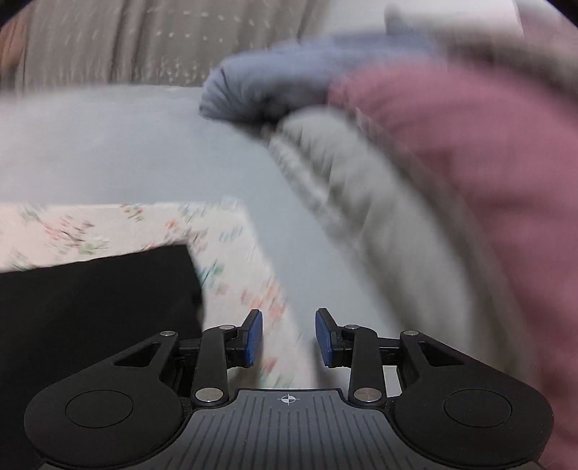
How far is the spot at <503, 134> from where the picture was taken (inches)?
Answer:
4 inches
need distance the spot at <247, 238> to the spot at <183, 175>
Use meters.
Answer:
0.13 meters
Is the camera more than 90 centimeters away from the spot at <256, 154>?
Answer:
No
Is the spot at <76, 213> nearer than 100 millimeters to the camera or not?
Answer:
No
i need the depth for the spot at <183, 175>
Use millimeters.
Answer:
302 millimeters
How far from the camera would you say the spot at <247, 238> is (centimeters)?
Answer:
24 centimeters
